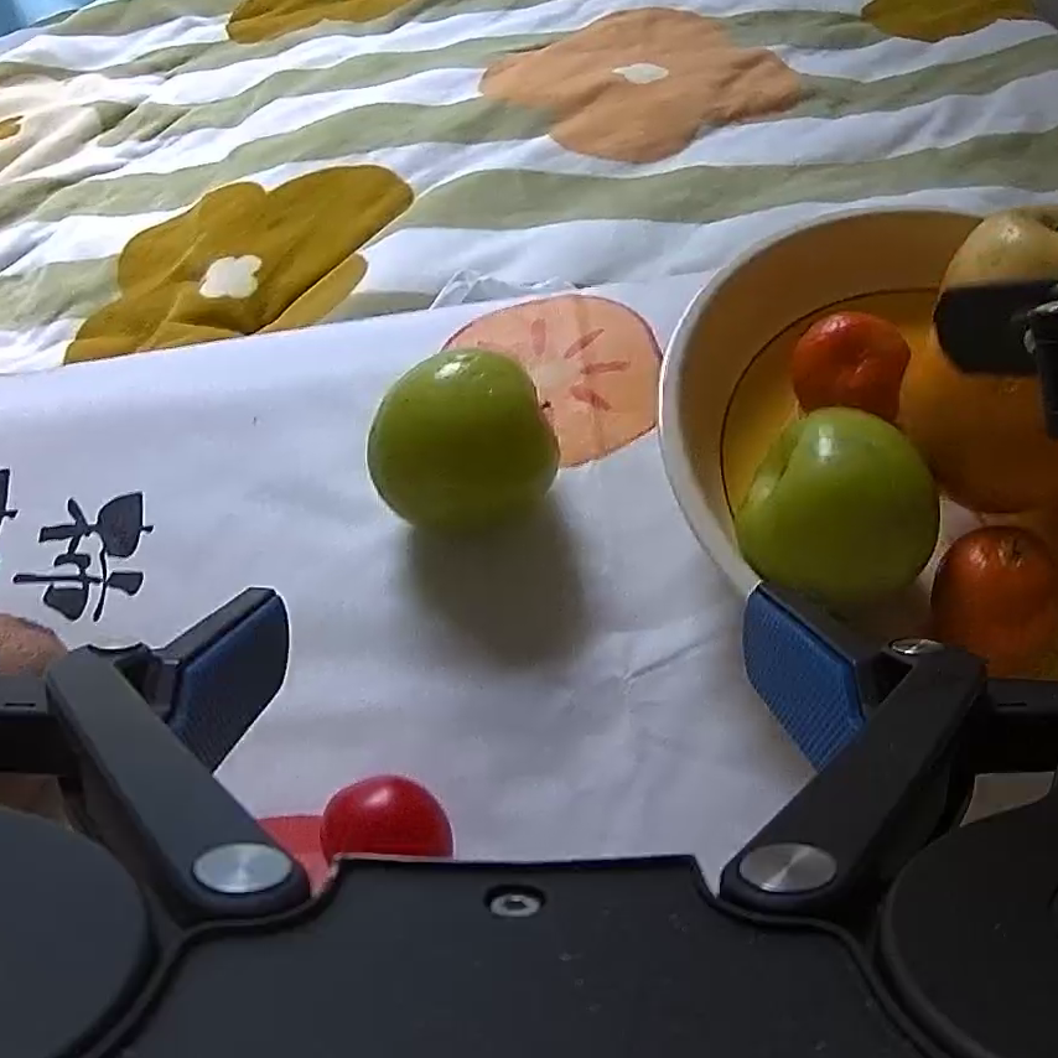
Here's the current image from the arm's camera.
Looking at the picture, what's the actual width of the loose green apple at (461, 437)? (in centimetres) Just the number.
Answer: 5.4
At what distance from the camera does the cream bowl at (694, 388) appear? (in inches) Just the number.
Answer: 10.9
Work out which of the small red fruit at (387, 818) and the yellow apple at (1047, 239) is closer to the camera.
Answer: small red fruit
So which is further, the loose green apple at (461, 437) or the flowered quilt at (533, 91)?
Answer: flowered quilt
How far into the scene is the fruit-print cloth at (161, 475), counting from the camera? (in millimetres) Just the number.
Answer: 313
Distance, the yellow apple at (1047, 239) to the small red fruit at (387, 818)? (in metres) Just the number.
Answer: 0.249
